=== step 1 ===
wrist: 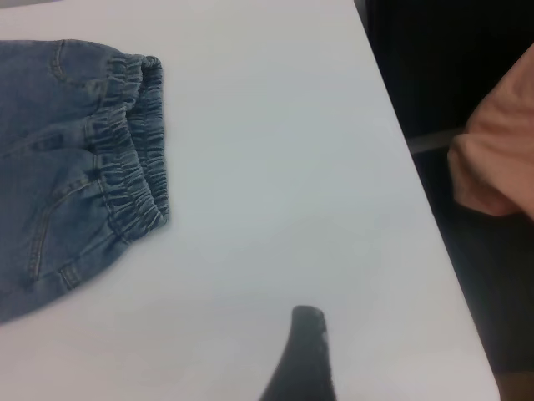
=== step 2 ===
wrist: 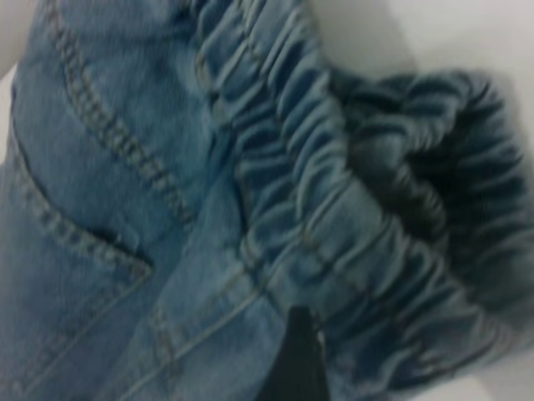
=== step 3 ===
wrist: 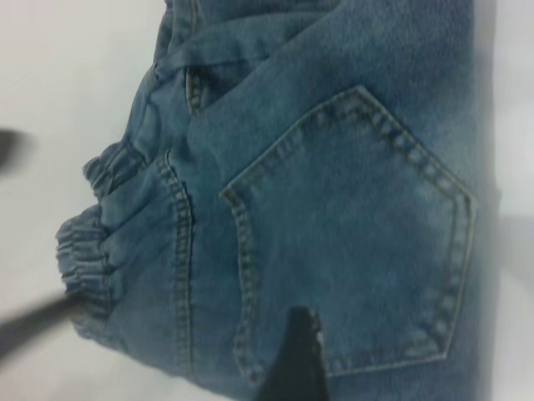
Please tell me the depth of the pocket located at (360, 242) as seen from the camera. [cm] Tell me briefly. About 25 centimetres from the camera.
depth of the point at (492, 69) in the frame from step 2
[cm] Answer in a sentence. Its depth is about 15 centimetres.
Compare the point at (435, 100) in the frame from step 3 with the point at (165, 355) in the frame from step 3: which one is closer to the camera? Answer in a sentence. That's the point at (435, 100) in the frame from step 3.
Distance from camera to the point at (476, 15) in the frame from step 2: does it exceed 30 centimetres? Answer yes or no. no
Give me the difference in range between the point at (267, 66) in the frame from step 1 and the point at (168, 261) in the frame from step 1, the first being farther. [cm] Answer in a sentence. It's 13 centimetres farther away.
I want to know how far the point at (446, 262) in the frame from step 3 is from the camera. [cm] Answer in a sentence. It's about 24 centimetres away.
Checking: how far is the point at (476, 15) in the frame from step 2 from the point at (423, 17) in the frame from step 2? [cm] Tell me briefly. approx 2 centimetres
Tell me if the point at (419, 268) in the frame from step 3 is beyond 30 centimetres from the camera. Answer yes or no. no
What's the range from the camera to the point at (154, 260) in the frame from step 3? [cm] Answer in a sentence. It's roughly 33 centimetres from the lens.
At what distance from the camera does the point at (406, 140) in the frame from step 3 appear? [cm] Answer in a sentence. I'd say 24 centimetres.
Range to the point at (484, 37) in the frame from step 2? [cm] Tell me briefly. Maybe 16 centimetres.
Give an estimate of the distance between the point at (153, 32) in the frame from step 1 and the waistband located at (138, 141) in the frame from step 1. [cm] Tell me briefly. Around 18 centimetres.
